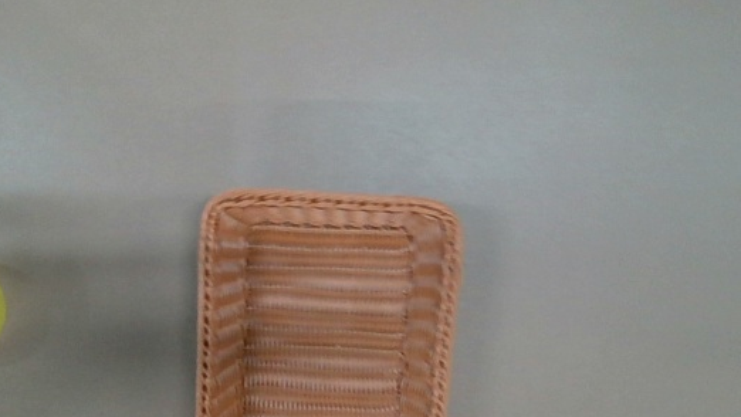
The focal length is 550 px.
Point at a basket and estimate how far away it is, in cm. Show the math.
Pixel: (328, 288)
Edges: (200, 356), (449, 368)
Size in pixels = sqrt((449 - 200)**2 + (368 - 356)**2) = 249 px
Physical size ~ 24.0 cm
Depth = focal length * physical size / size in pixels = 550 * 24.0 / 249 = 53.0 cm
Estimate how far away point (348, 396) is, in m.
0.593
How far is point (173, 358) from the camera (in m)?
0.589
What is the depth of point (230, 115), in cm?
55.3
